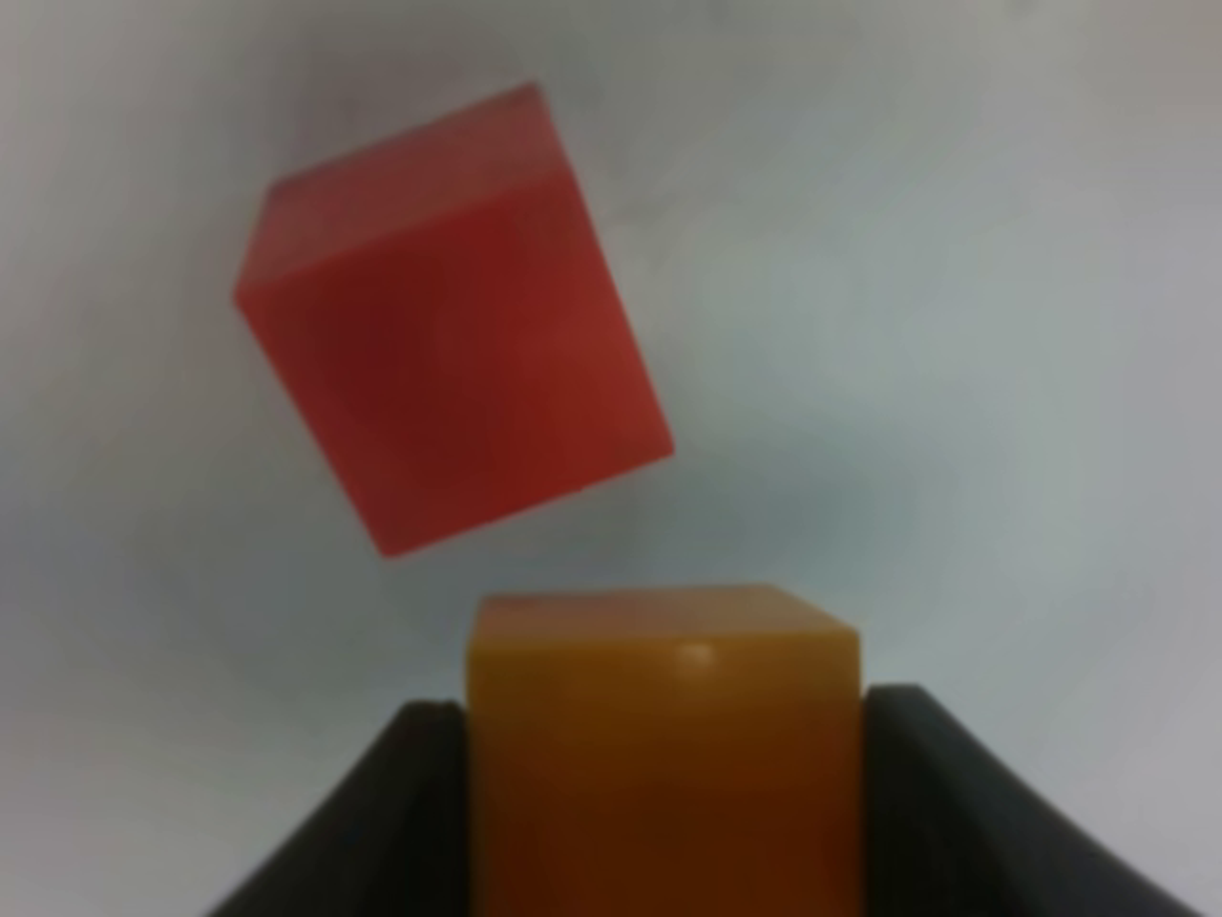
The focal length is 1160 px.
Quick check: width of the red cube seen at (451, 342), in inches?
1.5
what depth is the orange cube seen at (657, 734) at
Give it in inches.
4.6
